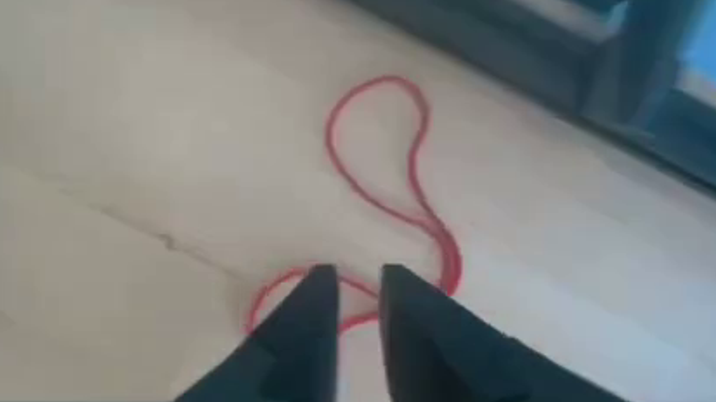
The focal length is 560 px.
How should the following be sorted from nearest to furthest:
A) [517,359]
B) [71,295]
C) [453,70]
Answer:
1. [517,359]
2. [71,295]
3. [453,70]

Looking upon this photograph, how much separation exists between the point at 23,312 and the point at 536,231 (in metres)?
0.176

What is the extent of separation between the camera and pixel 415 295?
92mm

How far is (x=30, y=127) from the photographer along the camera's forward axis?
0.172 meters

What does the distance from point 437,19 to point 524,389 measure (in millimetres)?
147

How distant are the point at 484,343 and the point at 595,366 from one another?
0.507ft

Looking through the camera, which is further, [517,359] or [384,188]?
[384,188]

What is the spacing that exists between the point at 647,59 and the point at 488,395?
145 millimetres

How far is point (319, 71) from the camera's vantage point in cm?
18.9

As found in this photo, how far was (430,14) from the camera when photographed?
0.188m

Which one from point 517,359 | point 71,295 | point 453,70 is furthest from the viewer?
point 453,70

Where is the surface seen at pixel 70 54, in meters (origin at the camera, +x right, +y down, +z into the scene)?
(-0.094, -0.048, 0.174)

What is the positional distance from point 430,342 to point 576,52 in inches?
5.61

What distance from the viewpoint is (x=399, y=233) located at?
0.195 metres

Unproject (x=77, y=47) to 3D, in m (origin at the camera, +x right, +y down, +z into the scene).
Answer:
(-0.091, -0.050, 0.174)

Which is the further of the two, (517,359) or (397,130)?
(397,130)

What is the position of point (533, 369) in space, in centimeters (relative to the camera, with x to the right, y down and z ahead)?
(2.1, 2.0, 7.0)

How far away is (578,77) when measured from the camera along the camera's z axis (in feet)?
0.628

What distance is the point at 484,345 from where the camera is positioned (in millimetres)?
75

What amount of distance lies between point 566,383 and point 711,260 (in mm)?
180

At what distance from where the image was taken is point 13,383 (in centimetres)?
17.3

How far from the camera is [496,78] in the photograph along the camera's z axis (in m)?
0.200

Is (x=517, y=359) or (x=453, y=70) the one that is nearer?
(x=517, y=359)
